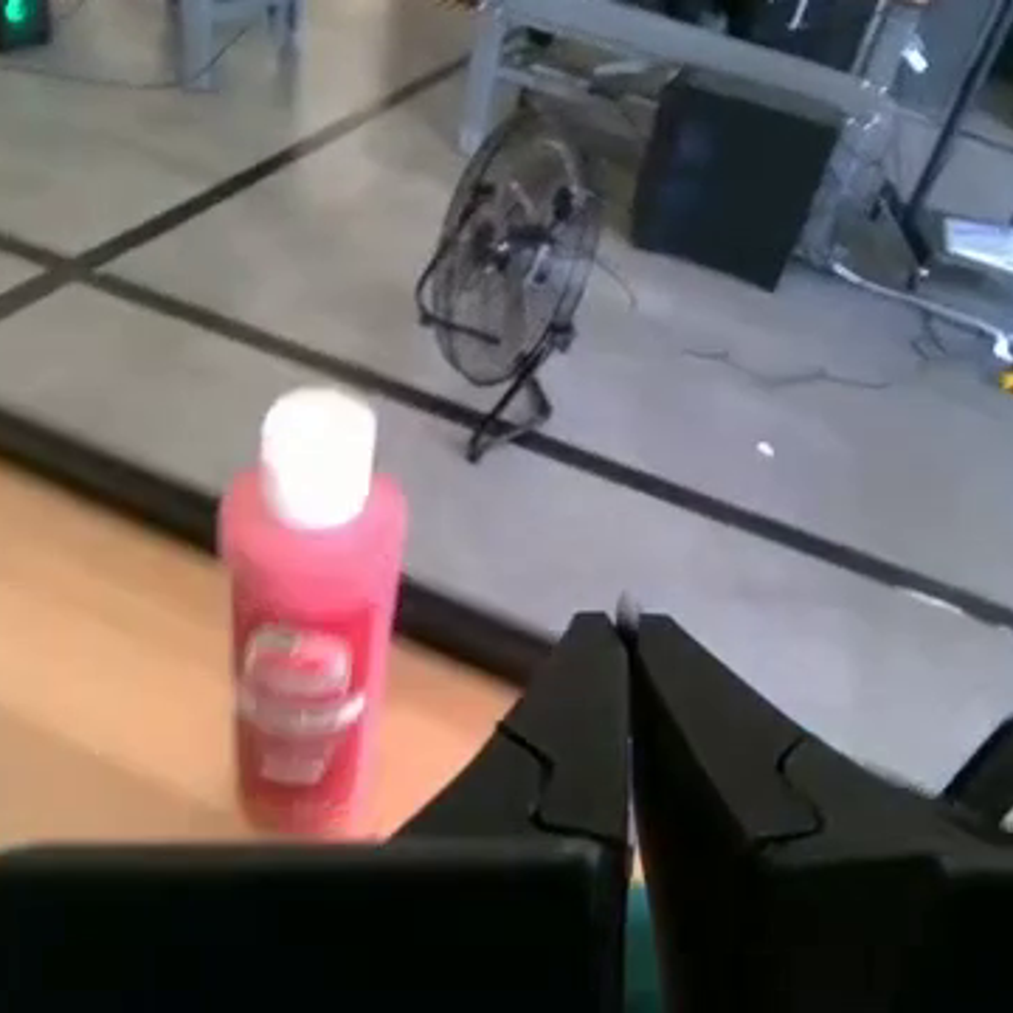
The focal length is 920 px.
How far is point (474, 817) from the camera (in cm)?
6.1
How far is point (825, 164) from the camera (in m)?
2.46
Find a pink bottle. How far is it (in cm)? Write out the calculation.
Pixel: (313, 510)
Endpoints: (232, 610), (392, 610)
Apparent size = 392 − 232 = 160 px
True size ≈ 4.3 cm
Depth = focal length × true size ÷ apparent size = 920 × 4.3 ÷ 160 = 24.7 cm
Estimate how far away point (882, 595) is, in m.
1.79
